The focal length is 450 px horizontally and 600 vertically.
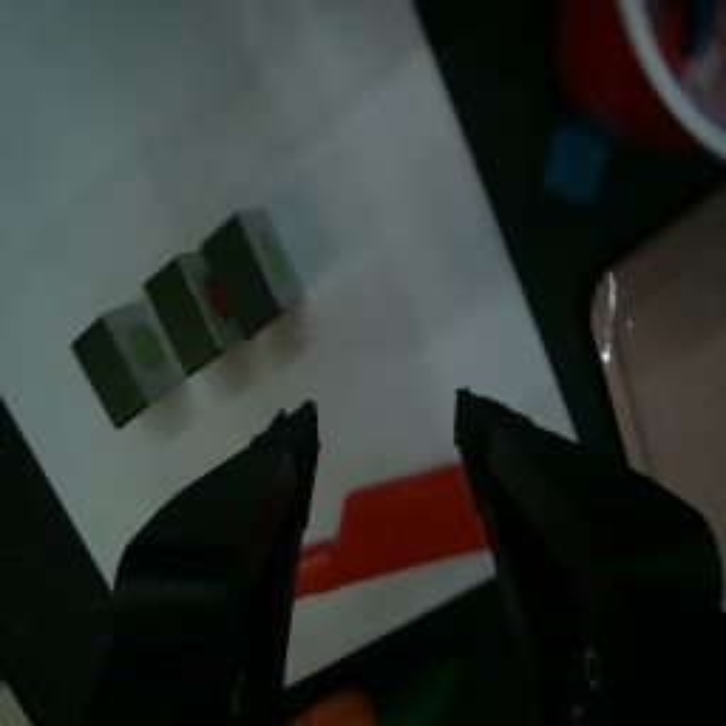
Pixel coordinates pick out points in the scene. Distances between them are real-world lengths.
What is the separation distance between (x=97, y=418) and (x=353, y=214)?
16.6 centimetres

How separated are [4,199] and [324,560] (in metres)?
0.22

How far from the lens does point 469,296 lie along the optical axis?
8.39 inches

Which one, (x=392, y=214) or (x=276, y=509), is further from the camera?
(x=392, y=214)

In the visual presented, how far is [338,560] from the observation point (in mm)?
239

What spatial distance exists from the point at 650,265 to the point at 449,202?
0.316 ft

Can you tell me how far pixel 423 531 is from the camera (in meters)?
0.23

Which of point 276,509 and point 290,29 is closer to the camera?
point 276,509

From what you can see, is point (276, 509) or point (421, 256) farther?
point (421, 256)

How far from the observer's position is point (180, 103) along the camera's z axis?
0.21 meters

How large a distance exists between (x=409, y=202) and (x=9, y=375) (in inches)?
9.15

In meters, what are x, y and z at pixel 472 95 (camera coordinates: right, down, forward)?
(0.048, -0.092, 0.200)

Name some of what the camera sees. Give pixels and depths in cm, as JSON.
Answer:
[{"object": "red knife", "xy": [426, 517], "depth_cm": 23.1}]

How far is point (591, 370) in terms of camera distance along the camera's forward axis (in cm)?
21.7

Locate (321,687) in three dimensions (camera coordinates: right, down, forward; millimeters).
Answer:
(-27, 148, 268)

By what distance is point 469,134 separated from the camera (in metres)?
0.20

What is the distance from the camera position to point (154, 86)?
20.9 centimetres

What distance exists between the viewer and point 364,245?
0.689 ft
